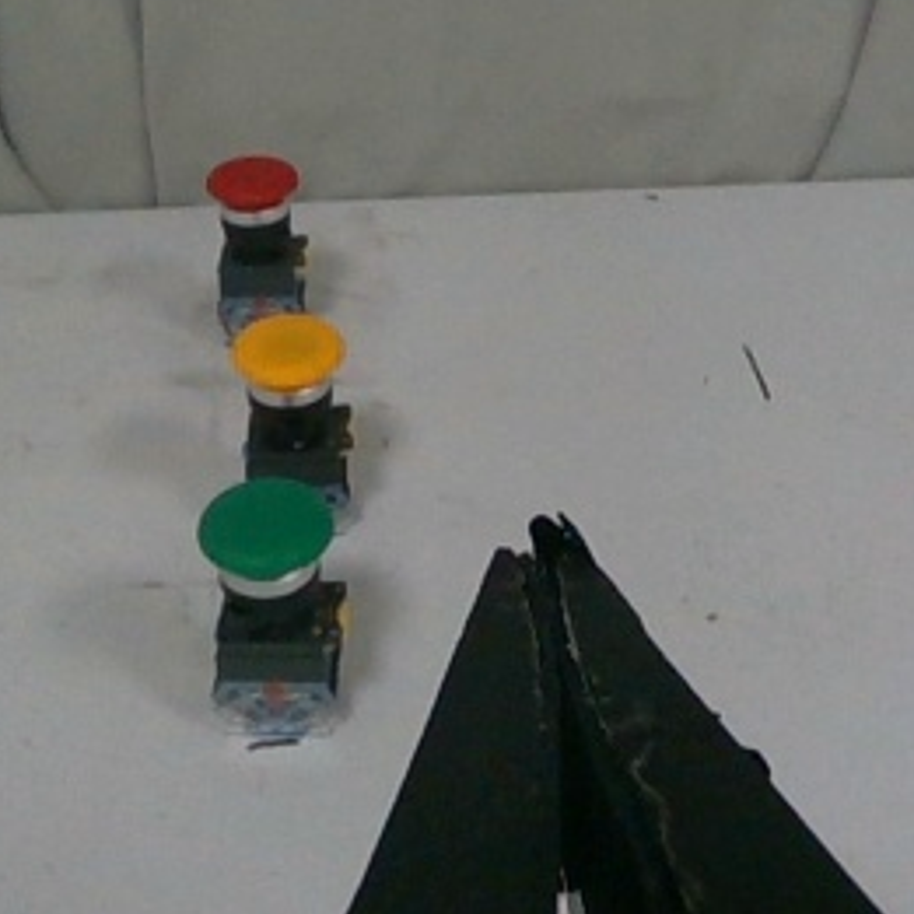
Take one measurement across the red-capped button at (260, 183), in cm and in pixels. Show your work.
True span ~ 3.5 cm
Edges: (208, 183), (295, 183)
Span in the image = 295 - 208 = 87 px
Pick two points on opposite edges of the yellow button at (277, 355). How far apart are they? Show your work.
True span ~ 3.5 cm
Edges: (237, 363), (340, 343)
Span in the image = sqrt((340 - 237)**2 + (363 - 343)**2) = 105 px
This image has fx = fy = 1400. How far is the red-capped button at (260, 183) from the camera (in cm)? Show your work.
Distance from the camera = focal length * true span / span in the image = 1400 * 3.5 / 87 = 56.3 cm
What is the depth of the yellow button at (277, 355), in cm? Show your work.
Distance from the camera = focal length * true span / span in the image = 1400 * 3.5 / 105 = 46.7 cm
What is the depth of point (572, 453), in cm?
53.1
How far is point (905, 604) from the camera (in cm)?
45.9
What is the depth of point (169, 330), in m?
0.609
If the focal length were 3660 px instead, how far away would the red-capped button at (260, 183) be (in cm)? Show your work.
Distance from the camera = focal length * true span / span in the image = 3660 * 3.5 / 87 = 147.2 cm
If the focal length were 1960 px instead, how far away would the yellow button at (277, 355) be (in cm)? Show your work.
Distance from the camera = focal length * true span / span in the image = 1960 * 3.5 / 105 = 65.3 cm
